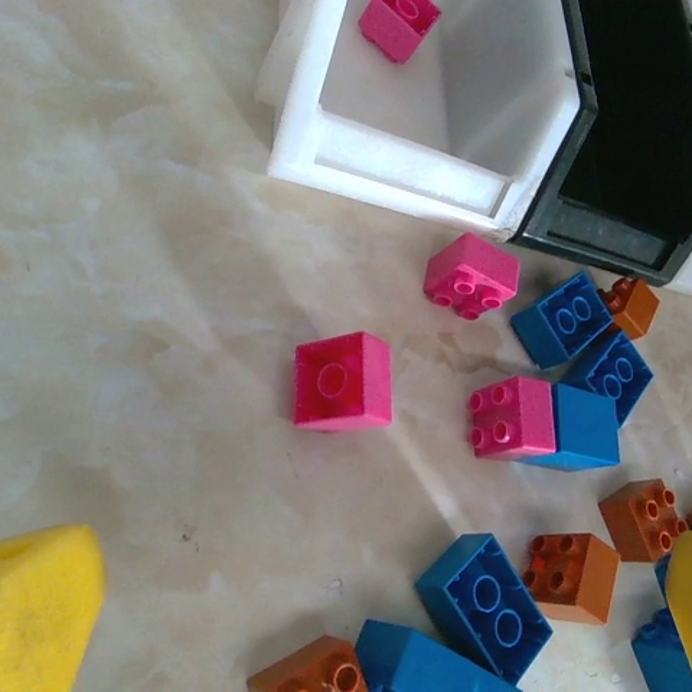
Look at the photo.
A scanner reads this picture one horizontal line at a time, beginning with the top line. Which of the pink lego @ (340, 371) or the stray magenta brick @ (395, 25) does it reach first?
the stray magenta brick

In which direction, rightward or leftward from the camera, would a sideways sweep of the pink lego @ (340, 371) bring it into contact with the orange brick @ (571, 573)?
rightward

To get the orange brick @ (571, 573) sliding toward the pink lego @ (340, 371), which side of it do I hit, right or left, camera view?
right

